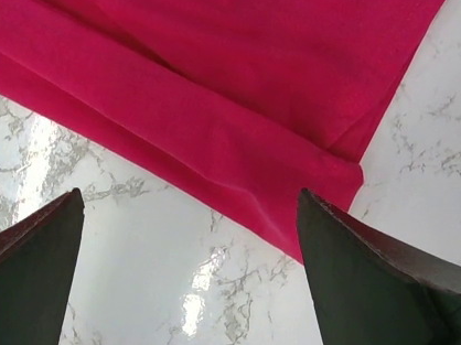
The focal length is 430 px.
Question: How far forward must the end effector still travel before its fingertips come level with the crimson cloth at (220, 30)? (in centimeters)
Answer: I'd say 14.4 centimeters.

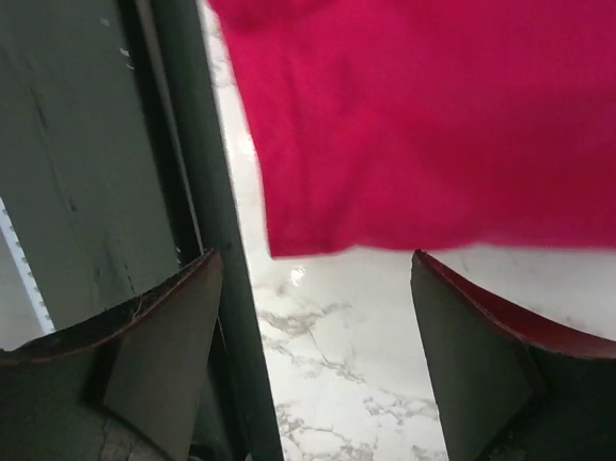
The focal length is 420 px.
Question: How far forward must the end effector still travel before its fingertips come level with the red cloth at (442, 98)? (in centimeters)
Answer: I'd say 4.2 centimeters.

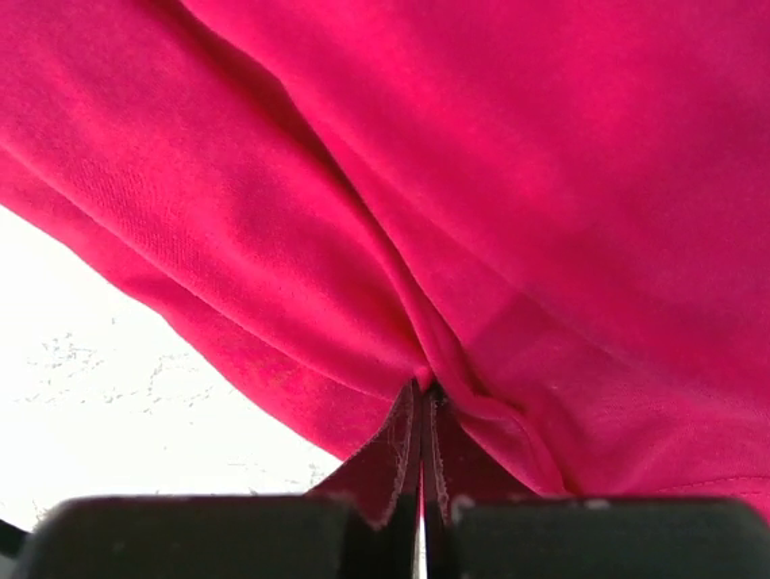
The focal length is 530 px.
Question: How far forward must the end effector still travel before its fingertips come level with the red cloth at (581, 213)? (in centimeters)
Answer: I'd say 0.8 centimeters.

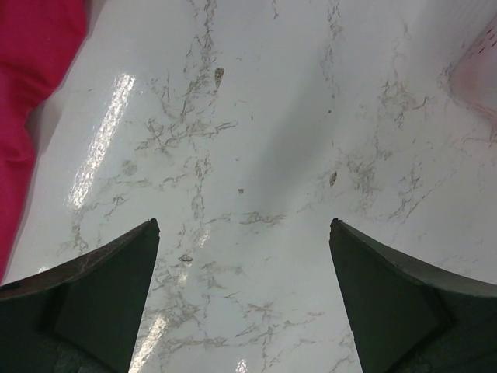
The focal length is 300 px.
Question: How far forward must the end effector still travel before its fingertips come level with the red cloth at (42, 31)? (in centimeters)
Answer: I'd say 14.3 centimeters.

